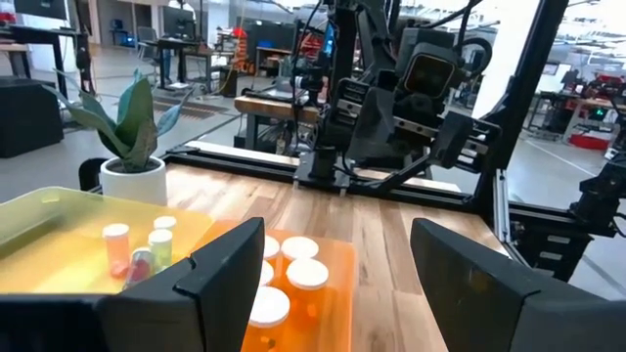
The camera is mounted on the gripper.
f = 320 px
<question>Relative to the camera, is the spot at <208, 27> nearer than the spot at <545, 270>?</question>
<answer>nope</answer>
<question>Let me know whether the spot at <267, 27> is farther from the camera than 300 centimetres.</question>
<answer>yep</answer>
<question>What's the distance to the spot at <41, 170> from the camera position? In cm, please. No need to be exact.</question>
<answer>246 centimetres</answer>
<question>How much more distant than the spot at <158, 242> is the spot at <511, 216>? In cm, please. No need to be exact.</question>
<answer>32 centimetres</answer>
